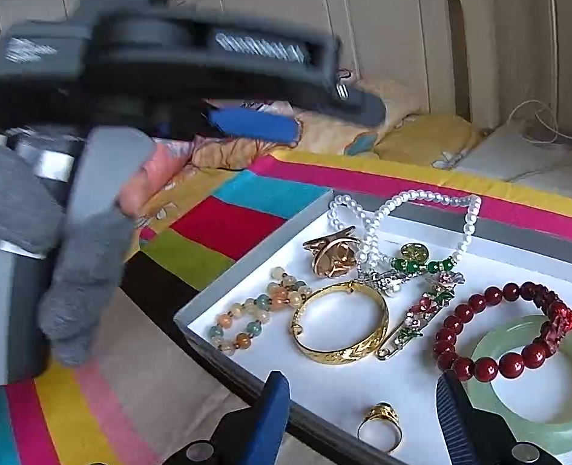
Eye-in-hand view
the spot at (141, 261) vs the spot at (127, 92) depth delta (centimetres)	26.8
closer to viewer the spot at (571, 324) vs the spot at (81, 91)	spot at (81, 91)
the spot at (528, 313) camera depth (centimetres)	18.3
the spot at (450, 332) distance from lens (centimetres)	18.0
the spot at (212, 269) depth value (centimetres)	32.7
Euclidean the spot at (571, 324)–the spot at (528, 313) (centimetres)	4.6
